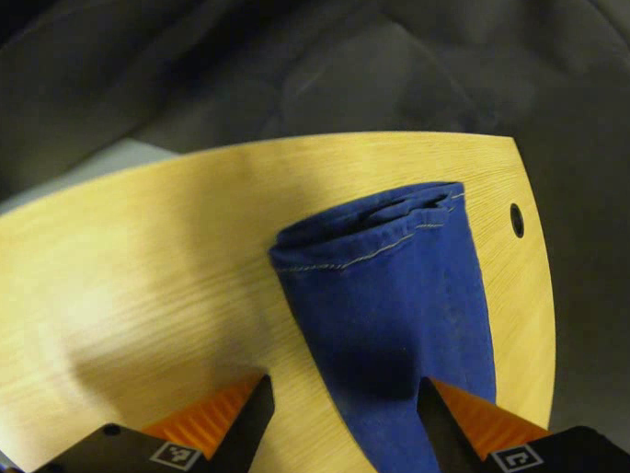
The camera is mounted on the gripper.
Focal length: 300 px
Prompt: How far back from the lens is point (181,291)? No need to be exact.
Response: Approx. 13 cm.

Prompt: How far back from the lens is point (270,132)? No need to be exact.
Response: Approx. 58 cm.

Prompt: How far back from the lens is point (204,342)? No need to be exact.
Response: Approx. 12 cm.

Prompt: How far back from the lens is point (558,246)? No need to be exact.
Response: Approx. 41 cm.

